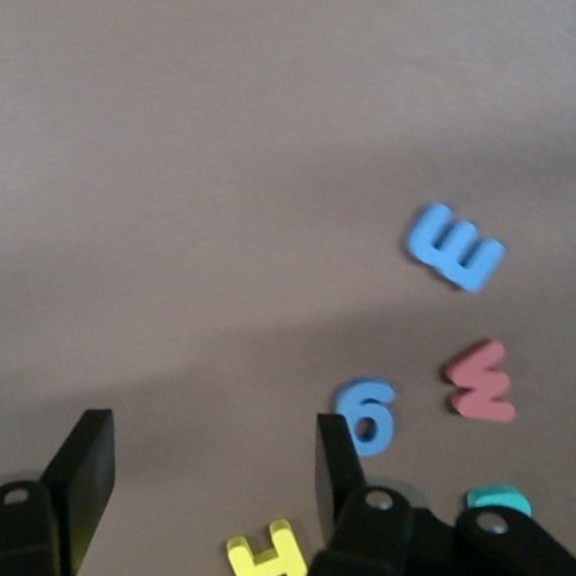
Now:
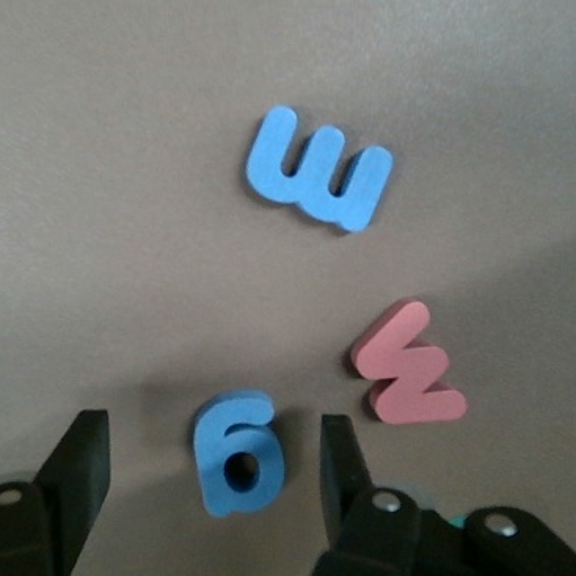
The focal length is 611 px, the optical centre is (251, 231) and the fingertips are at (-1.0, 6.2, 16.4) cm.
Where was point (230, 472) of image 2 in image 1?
[358, 428]
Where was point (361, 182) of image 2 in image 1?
[479, 261]
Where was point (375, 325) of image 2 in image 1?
[467, 351]
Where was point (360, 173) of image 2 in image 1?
[480, 255]
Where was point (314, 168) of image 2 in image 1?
[451, 246]
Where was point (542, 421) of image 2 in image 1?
[559, 434]
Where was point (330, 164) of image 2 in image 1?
[462, 245]
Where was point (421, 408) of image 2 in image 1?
[485, 411]
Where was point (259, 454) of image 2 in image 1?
[379, 420]
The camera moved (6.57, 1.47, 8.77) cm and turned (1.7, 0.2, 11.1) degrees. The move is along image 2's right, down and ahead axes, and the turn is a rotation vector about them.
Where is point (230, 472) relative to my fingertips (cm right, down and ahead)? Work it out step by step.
Match in image 1: (358, 428)
Lens distortion: small
Without the rotation = (358, 428) rotated by (-1.7, -0.2, -11.1) degrees = (395, 424)
Disparity in x = 395 - 230 = 165 px
Pixels from centre = 395 - 251 = 144 px
Depth = (focal length · move right - pixels from centre · move ahead) / disparity = (611 · 6.57 - 144 · 8.77) / 165 = (4014.27 - 1262.88) / 165 = 2751.39 / 165 = 16.7 cm
Right of the camera = (x - centre x) · depth / focal length = (230 - 251) · 16.7 / 611 = -0.6 cm
Down from the camera = (y - centre y) · depth / focal length = (472 - 231) · 16.7 / 611 = 6.6 cm
Offset = (right, down, depth) - fingertips = (-0.6, 6.6, 16.7) - (-1.0, 6.2, 16.4) = (0.4, 0.4, 0.3) cm
Between the fingers? yes
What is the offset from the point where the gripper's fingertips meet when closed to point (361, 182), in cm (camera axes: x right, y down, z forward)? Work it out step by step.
Match in image 1: (479, 261)
Lens distortion: small
Without the rotation = (479, 261) rotated by (-1.7, -0.2, -11.1) degrees = (480, 235)
Disparity in x = 480 - 361 = 119 px
Pixels from centre = 480 - 251 = 229 px
Depth = (focal length · move right - pixels from centre · move ahead) / disparity = (611 · 6.57 - 229 · 8.77) / 119 = (4014.27 - 2008.33) / 119 = 2005.94 / 119 = 16.9 cm
Right of the camera = (x - centre x) · depth / focal length = (361 - 251) · 16.9 / 611 = 3.0 cm
Down from the camera = (y - centre y) · depth / focal length = (182 - 231) · 16.9 / 611 = -1.4 cm
Offset = (right, down, depth) - fingertips = (3.0, -1.4, 16.9) - (-1.0, 6.2, 16.4) = (4.0, -7.6, 0.5) cm
Between the fingers? no
